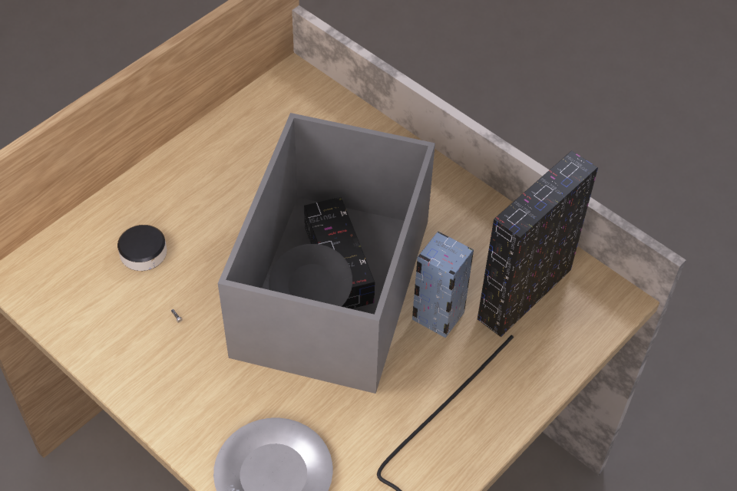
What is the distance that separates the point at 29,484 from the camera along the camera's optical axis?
2581 millimetres

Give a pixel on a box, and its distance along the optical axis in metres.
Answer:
(441, 284), 1.922 metres

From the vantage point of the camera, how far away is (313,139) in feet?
6.80

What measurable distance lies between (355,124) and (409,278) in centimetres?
40.1

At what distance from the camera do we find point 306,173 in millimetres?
2153

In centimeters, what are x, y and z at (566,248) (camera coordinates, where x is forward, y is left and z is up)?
(202.4, -34.1, -0.5)

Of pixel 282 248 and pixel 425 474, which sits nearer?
pixel 425 474

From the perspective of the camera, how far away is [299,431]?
1.90 metres

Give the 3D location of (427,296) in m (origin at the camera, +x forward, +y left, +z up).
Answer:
(1.974, -0.099, -0.086)

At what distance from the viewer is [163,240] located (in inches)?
83.04

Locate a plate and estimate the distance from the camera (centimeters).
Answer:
(312,274), 201.8 centimeters

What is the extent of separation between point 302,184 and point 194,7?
5.030ft

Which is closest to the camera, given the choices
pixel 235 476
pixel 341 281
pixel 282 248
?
pixel 235 476

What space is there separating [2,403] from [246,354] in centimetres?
98.2

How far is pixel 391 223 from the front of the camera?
2.18m

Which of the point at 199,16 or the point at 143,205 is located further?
the point at 199,16

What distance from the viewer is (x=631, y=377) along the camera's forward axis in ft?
7.52

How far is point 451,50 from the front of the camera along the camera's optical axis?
11.282 ft
